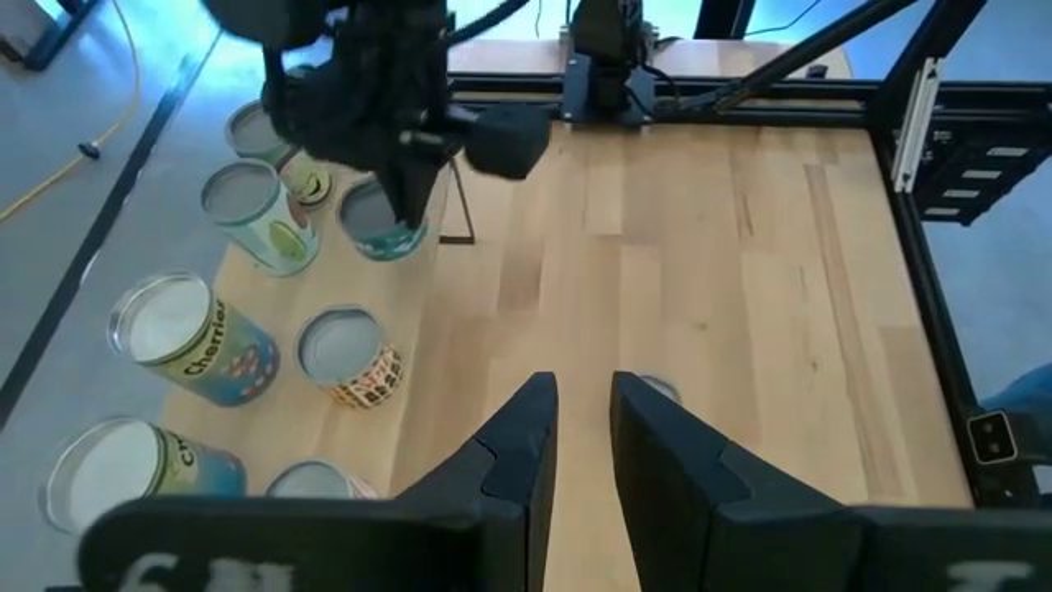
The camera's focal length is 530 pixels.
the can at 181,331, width roughly 63 millimetres
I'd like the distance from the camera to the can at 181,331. Maybe 350 millimetres.
